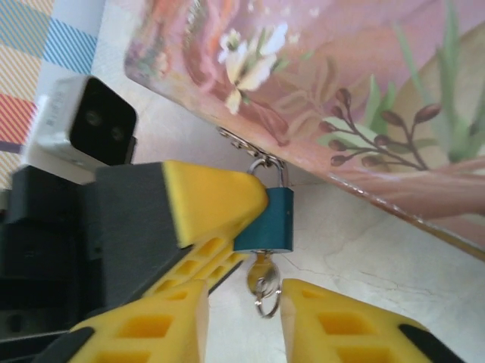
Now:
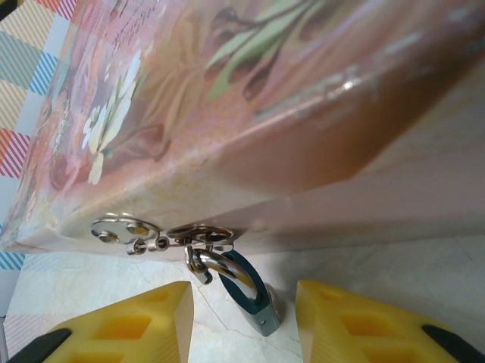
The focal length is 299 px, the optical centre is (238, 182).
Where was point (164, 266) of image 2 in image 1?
hidden
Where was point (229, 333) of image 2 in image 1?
[302, 272]
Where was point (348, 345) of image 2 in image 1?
on the gripper
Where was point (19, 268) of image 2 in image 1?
hidden
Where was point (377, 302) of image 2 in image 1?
on the gripper
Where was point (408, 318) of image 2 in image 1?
on the gripper
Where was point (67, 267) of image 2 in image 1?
hidden
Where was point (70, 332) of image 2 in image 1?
on the gripper
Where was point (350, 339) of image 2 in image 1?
on the gripper
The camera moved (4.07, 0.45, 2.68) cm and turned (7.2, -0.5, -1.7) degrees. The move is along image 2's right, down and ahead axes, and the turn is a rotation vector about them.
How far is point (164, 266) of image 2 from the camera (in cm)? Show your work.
In image 1: hidden, so can't triangulate
Depth by eye ≈ 19.3 cm
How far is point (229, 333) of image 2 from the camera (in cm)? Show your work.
In image 1: (302, 272)
Lens distortion: small
Corrected for the turn = (302, 272) rotated by (-7.2, 0.5, 1.7) degrees = (304, 317)
Parallax in x = 304 − 229 = 75 px
Pixels from centre = 304 − 238 = 66 px
Depth = (focal length × move right − pixels from centre × move ahead) ÷ parallax = (299 × 4.07 − 66 × 2.68) ÷ 75 = (1216.93 − 176.88) ÷ 75 = 1040.05 ÷ 75 = 13.9 cm
